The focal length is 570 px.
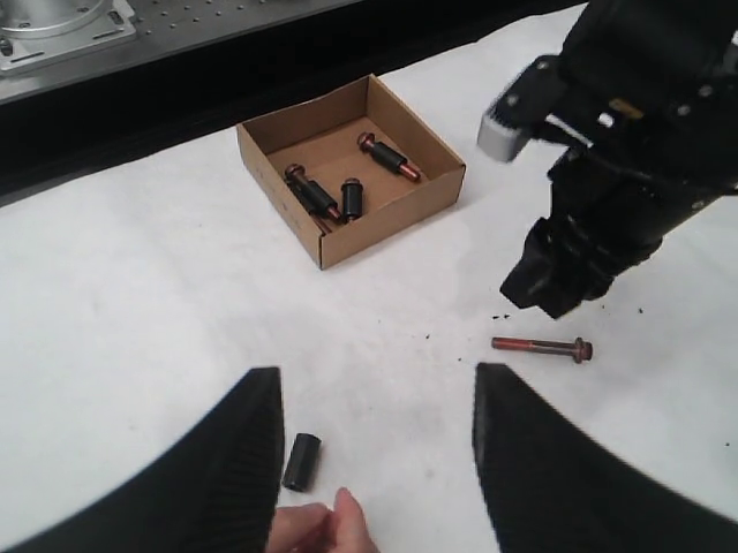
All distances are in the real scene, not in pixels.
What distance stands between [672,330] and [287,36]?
1.522 feet

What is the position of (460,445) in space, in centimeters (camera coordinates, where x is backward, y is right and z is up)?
(-39.8, 6.3, -13.4)

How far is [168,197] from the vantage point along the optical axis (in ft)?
1.693

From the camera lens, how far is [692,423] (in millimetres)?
417

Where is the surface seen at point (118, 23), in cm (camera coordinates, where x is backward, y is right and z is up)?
(-56.1, -24.5, 22.3)

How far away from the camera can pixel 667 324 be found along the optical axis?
46.4cm

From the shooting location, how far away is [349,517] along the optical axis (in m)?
0.311

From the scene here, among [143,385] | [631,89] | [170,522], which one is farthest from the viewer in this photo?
[143,385]

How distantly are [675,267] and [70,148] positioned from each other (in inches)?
22.55

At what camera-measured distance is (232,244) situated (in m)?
0.489

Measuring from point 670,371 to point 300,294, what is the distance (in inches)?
11.54

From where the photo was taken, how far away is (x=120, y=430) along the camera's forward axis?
39.3 cm

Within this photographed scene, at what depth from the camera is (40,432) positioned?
0.390m

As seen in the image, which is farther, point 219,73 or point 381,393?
point 219,73

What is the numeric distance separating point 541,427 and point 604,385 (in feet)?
1.247

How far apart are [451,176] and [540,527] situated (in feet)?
1.394

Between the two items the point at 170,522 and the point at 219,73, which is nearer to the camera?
the point at 170,522

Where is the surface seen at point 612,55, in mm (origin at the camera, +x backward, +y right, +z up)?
(-245, 104, 84)

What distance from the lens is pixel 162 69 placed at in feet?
1.825

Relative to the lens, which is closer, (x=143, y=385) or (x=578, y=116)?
(x=578, y=116)

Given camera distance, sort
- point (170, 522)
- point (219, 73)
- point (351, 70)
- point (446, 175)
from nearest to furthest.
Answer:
point (170, 522) < point (446, 175) < point (219, 73) < point (351, 70)

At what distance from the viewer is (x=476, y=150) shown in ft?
1.881

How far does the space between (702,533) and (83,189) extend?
0.549 m
